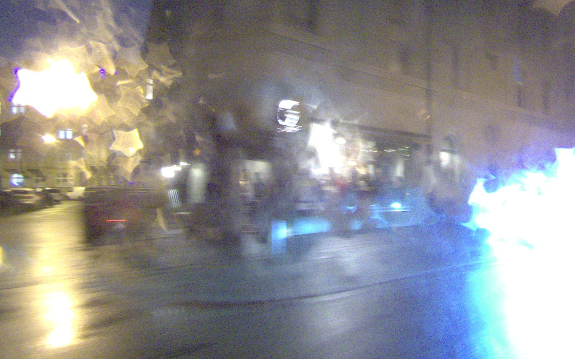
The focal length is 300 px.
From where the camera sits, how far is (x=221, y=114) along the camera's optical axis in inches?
340

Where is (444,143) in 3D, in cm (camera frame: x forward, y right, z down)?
(1464, 770, -169)

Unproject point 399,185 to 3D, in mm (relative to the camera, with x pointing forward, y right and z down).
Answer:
(11566, 4325, 232)

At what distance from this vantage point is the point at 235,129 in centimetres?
848

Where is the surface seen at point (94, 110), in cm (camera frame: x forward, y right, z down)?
(4436, -2820, -973)

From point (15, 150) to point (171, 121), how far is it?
183 ft

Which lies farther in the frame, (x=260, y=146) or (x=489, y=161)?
(x=489, y=161)

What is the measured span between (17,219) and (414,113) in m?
17.2

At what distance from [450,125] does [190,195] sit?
36.5ft

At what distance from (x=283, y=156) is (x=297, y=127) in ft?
4.34

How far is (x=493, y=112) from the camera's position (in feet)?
47.2

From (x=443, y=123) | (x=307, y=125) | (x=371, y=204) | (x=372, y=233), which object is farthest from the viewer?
(x=443, y=123)

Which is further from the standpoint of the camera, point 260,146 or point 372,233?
point 372,233

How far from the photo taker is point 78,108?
48887mm

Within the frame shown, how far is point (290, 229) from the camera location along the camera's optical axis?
8.53 metres

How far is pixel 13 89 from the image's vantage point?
158 ft

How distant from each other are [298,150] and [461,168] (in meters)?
8.32

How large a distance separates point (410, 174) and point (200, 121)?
308 inches

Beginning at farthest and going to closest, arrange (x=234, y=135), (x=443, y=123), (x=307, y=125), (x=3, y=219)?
1. (x=3, y=219)
2. (x=443, y=123)
3. (x=307, y=125)
4. (x=234, y=135)

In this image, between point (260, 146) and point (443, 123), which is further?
point (443, 123)

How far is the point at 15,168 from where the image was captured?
157ft

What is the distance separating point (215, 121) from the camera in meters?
8.25

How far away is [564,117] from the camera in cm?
1909
